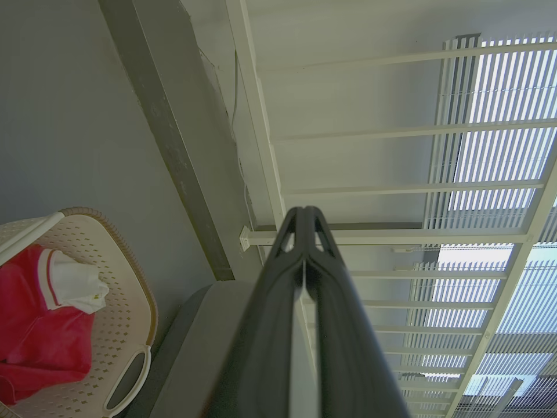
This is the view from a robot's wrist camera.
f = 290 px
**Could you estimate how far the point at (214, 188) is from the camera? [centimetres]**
Maybe 89 centimetres.

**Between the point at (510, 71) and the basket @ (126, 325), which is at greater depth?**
Farther: the point at (510, 71)

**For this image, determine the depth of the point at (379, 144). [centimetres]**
It's about 102 centimetres away.

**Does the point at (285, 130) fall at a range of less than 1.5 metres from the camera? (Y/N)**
Y

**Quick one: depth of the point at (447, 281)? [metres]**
Somewhere near 1.10 metres.

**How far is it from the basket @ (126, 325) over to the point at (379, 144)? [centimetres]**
It comes to 93 centimetres.

